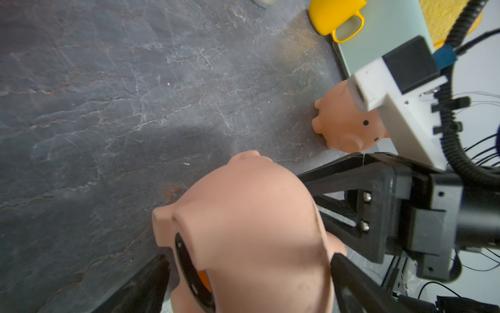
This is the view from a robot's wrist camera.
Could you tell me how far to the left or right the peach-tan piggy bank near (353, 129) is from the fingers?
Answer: Right: 0.157 m.
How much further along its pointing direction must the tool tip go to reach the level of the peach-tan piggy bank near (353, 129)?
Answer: 0.188 m.
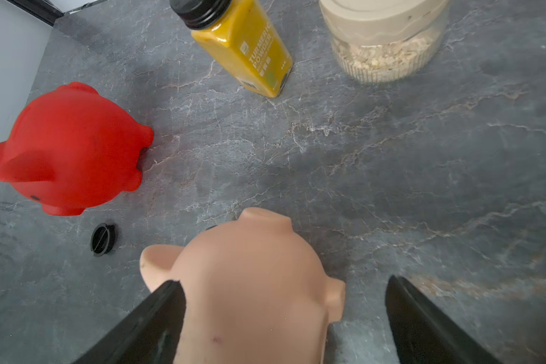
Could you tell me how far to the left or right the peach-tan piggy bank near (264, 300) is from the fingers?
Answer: Left: 0.010 m.
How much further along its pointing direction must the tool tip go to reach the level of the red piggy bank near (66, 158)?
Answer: 0.122 m.
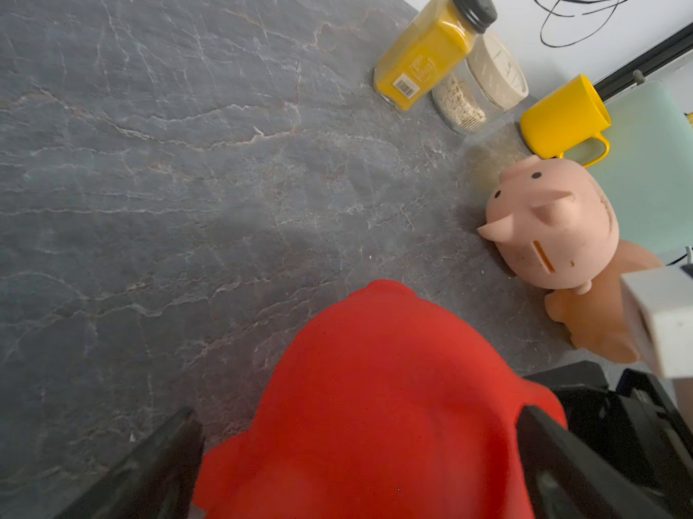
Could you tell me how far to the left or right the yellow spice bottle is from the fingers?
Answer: Right: 0.064 m.
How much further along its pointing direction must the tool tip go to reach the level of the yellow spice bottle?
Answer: 0.242 m.
